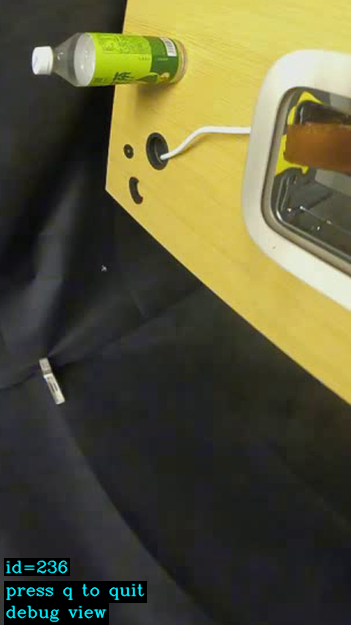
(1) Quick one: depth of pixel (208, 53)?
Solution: 35.9 centimetres.
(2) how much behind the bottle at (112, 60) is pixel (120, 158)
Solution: 27.4 centimetres.
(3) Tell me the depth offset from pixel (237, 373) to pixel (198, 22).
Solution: -47.8 centimetres.
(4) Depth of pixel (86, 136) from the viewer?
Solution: 58.9 centimetres.
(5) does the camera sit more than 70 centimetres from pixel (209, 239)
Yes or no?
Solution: No.
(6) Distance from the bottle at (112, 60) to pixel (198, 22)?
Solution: 13.6 centimetres.
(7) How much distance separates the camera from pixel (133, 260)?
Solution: 85.4 centimetres.
